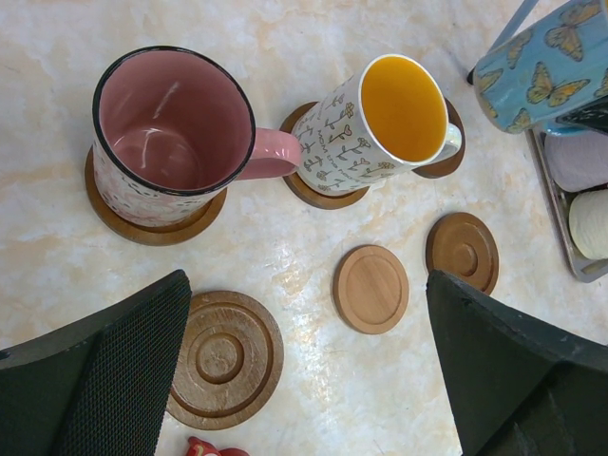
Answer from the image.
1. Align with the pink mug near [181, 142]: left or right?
To bring the tool in line with the pink mug near [181, 142], nudge it left.
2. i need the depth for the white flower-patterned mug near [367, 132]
The camera is separated from the white flower-patterned mug near [367, 132] by 28.7 cm.
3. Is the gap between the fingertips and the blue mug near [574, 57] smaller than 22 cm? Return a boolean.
false
